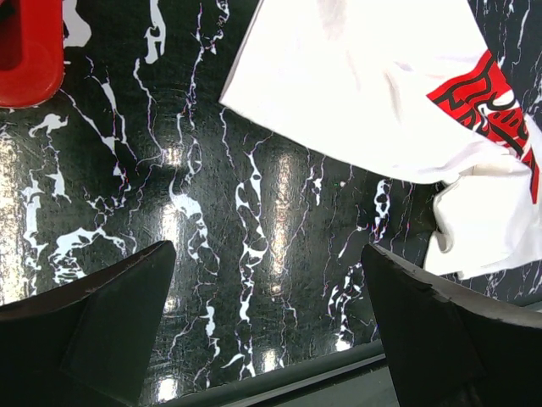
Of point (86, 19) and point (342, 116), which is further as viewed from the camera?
point (342, 116)

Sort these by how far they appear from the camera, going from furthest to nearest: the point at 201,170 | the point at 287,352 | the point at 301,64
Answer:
the point at 287,352, the point at 301,64, the point at 201,170

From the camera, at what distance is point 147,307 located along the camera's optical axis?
11.8cm

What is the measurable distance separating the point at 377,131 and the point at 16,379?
1.093 feet

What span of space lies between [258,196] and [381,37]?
196 millimetres

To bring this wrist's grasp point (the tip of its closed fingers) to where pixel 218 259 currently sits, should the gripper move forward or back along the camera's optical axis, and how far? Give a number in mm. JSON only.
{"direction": "forward", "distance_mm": 132}

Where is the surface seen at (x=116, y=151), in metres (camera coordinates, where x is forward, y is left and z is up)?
(0.226, 0.107, 0.038)

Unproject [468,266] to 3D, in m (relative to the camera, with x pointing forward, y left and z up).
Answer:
(0.454, -0.273, -0.083)

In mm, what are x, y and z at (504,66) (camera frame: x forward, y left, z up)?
(427, -304, 183)

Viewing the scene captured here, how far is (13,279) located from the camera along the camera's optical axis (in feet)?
0.69

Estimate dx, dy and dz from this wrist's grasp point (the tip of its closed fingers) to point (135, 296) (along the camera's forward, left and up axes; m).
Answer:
(-0.042, 0.043, -0.010)

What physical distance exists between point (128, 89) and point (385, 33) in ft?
0.81

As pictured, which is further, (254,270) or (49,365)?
(254,270)

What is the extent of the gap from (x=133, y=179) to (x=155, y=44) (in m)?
0.09

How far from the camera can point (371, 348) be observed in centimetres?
41.2

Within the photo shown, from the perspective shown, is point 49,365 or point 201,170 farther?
point 201,170

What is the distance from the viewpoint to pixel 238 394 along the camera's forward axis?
1.070 ft

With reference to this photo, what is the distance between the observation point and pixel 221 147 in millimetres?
263

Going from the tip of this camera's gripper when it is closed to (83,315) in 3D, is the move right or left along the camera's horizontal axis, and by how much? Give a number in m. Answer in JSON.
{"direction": "left", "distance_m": 0.043}

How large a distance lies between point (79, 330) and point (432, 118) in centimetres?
36.9

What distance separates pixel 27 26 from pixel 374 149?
29.2 centimetres

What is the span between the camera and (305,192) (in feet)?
1.02

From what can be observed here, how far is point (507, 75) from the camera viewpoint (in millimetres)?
436

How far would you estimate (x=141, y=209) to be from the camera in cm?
24.2

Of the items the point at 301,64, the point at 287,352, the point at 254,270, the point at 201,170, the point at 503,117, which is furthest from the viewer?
the point at 503,117

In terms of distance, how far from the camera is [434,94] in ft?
1.12

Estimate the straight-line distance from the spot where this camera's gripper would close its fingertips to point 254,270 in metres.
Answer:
0.16
